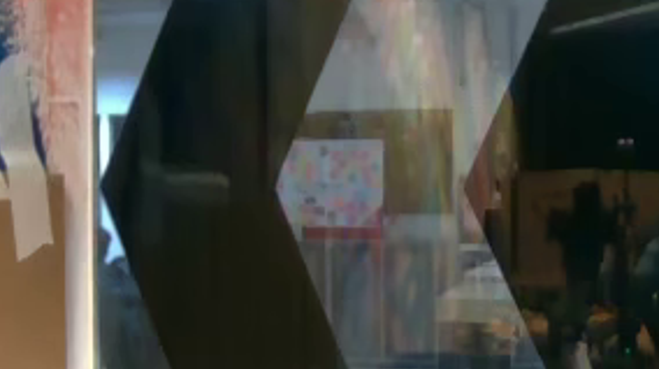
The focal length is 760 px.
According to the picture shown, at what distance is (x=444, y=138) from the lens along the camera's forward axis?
0.737m

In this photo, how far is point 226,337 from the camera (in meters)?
0.827

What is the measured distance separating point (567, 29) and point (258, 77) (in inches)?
12.48

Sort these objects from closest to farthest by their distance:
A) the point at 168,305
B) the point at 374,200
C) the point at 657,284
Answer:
the point at 657,284
the point at 374,200
the point at 168,305

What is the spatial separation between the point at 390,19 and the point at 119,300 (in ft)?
1.390

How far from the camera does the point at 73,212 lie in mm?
841

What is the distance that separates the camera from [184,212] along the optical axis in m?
0.838

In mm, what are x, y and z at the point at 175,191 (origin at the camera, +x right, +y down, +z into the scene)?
(-159, 8, 841)

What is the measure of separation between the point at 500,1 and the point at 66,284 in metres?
0.526

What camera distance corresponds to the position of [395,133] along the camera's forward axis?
75.4cm

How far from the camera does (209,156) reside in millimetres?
825

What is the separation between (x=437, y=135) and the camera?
74.0 centimetres

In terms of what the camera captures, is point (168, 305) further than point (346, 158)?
Yes

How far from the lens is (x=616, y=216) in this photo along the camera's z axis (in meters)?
0.682

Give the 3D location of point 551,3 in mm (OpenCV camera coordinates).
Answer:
(211, -173, 699)

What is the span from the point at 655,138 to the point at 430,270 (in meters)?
0.253

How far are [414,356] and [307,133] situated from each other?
0.251m

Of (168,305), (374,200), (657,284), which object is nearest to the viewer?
(657,284)

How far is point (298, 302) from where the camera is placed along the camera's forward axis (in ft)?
2.616

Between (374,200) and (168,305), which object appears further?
(168,305)

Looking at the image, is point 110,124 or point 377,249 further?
point 110,124

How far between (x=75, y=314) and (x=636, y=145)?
601mm

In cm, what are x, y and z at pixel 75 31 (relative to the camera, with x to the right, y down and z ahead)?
(-26.2, -16.1, 85.3)
